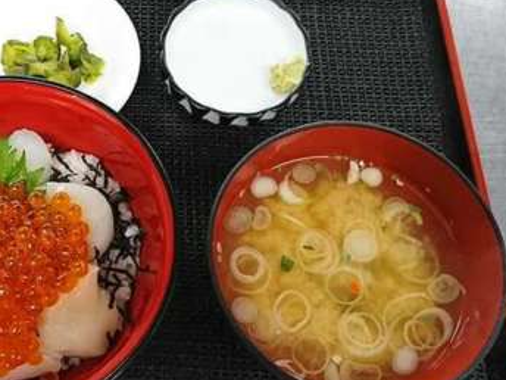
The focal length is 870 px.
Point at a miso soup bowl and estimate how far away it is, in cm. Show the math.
Pixel: (434, 205)
Edge pixels: (272, 137), (493, 340)
Span in the image = √((493 − 272)² + (340 − 137)²) = 300 px
Real span ≈ 13.2 cm
Distance = focal length × real span / span in the image = 870 × 13.2 / 300 = 38.3 cm
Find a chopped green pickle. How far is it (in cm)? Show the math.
Pixel: (53, 58)
Edge pixels: (2, 53), (103, 62)
Span in the image = √((103 − 2)² + (62 − 53)²) = 101 px
Real span ≈ 5.2 cm
Distance = focal length × real span / span in the image = 870 × 5.2 / 101 = 44.8 cm
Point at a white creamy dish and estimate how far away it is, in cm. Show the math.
Pixel: (234, 50)
Edge pixels: (165, 44), (308, 58)
Span in the image = √((308 − 165)² + (58 − 44)²) = 144 px
Real span ≈ 7.5 cm
Distance = focal length × real span / span in the image = 870 × 7.5 / 144 = 45.3 cm
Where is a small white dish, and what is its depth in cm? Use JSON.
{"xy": [37, 19], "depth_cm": 46.5}
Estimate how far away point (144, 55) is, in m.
0.468
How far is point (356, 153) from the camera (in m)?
0.403
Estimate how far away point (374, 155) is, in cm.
40.1
